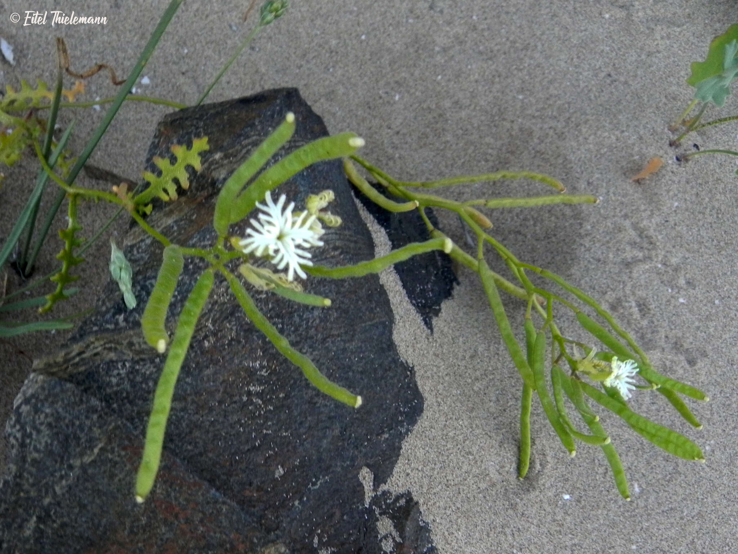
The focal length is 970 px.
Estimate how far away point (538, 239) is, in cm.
23.8
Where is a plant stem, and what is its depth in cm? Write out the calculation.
Position in the image: (46, 151)
Endpoints: (23, 273), (59, 56)
Span in the image = √((59 - 23)² + (273 - 56)²) = 220 px
Physical span ≈ 4.7 cm
Distance from the camera = focal length × physical span / span in the image = 970 × 4.7 / 220 = 20.7 cm
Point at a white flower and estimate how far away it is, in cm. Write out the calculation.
Position in the image: (283, 236)
Endpoints: (252, 219), (312, 262)
Span in the image = √((312 - 252)² + (262 - 219)²) = 74 px
Physical span ≈ 1.1 cm
Distance from the camera = focal length × physical span / span in the image = 970 × 1.1 / 74 = 14.4 cm
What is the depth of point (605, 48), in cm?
25.0
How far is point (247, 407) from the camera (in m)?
0.185
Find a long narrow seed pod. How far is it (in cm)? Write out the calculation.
Position in the image: (169, 385)
Endpoints: (136, 500), (207, 270)
Span in the image = √((207 - 136)² + (500 - 270)²) = 241 px
Physical span ≈ 3.7 cm
Distance from the camera = focal length × physical span / span in the image = 970 × 3.7 / 241 = 14.9 cm
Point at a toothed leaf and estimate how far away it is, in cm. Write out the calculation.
Position in the image: (172, 173)
Endpoints: (139, 208), (207, 137)
Span in the image = √((207 - 139)² + (208 - 137)²) = 98 px
Physical span ≈ 2.0 cm
Distance from the camera = focal length × physical span / span in the image = 970 × 2.0 / 98 = 19.8 cm
